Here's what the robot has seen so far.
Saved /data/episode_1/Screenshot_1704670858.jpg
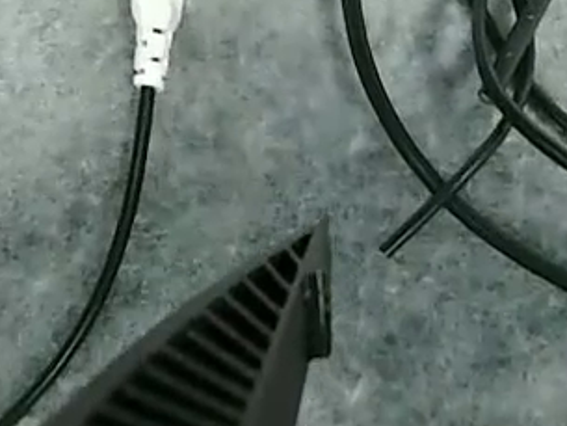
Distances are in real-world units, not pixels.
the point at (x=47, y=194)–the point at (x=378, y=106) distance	8.7 cm
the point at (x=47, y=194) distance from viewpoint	22.0 cm
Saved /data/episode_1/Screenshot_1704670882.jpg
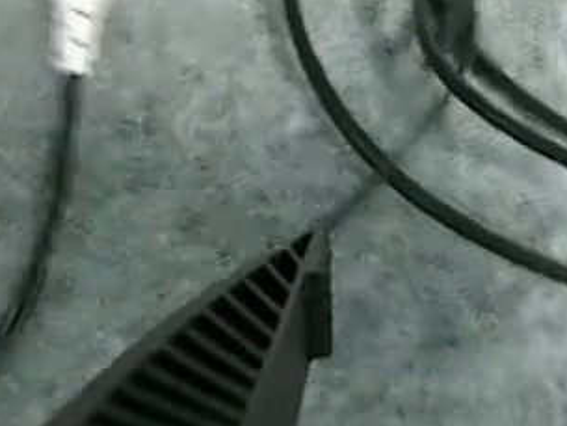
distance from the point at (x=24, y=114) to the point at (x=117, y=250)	4.2 cm
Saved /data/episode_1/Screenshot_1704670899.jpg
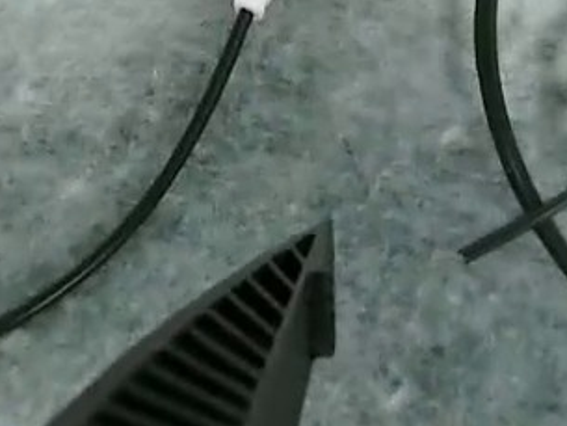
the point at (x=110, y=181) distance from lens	19.0 cm
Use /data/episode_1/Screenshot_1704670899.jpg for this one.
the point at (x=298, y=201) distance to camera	18.6 cm
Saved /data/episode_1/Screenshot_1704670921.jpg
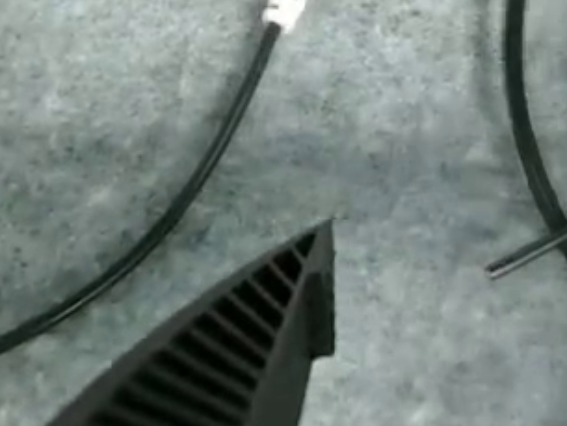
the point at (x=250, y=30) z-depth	19.7 cm
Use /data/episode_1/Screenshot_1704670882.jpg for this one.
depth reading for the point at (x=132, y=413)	9.5 cm
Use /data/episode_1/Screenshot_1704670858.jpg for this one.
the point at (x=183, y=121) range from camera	21.6 cm
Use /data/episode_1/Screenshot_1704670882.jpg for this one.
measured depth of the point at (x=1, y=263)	20.5 cm
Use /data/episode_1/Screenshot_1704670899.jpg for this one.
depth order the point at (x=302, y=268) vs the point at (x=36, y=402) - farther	the point at (x=36, y=402)
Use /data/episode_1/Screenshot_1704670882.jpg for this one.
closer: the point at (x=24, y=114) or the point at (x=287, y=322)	the point at (x=287, y=322)
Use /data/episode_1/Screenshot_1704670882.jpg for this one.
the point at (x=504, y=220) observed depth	18.3 cm
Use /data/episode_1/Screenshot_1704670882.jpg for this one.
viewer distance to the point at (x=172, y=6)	20.8 cm
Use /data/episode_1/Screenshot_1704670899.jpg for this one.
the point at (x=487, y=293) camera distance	17.9 cm
